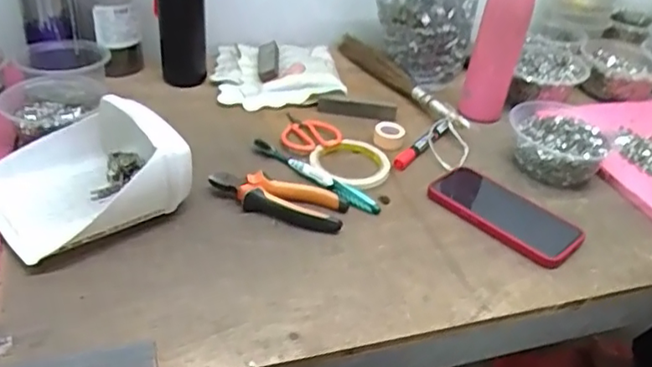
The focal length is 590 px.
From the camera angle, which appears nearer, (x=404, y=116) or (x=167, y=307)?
(x=167, y=307)

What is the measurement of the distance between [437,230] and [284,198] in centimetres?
16.9

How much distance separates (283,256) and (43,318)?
217 millimetres

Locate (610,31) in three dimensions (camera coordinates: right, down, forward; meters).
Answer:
(0.523, -0.280, 1.086)

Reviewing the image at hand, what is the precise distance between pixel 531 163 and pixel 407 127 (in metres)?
0.183

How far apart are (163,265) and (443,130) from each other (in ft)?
1.363

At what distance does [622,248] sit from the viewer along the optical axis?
0.639 meters

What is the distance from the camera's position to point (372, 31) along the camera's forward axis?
100.1 centimetres

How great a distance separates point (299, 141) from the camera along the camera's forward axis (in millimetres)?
751

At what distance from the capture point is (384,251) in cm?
60.6

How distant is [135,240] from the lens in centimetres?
57.7

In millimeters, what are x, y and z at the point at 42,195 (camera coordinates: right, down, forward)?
(-289, 12, 602)

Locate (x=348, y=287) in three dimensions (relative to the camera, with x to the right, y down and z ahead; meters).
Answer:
(0.021, 0.098, 0.555)

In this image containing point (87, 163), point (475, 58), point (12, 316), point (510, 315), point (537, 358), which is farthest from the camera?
point (537, 358)

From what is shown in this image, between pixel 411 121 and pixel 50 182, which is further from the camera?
pixel 411 121

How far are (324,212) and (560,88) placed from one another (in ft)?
1.460

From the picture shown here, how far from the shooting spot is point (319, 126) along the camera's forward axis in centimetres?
75.6

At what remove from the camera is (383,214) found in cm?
64.9

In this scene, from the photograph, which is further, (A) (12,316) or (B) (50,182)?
(B) (50,182)

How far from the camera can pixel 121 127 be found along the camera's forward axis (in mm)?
631

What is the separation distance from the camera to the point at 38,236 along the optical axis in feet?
1.931

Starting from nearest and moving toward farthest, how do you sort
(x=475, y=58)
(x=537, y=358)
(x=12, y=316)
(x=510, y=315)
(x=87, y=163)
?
(x=12, y=316)
(x=510, y=315)
(x=87, y=163)
(x=475, y=58)
(x=537, y=358)

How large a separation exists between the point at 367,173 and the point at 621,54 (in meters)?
0.559
